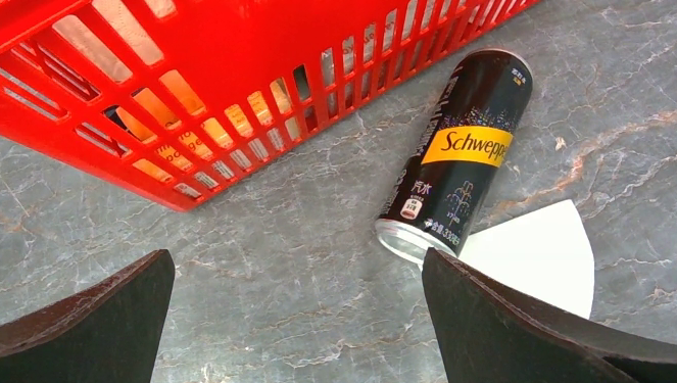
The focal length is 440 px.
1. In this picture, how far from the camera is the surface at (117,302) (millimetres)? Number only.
100
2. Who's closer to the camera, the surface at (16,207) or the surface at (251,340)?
surface at (251,340)
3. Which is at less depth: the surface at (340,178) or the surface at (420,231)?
surface at (420,231)
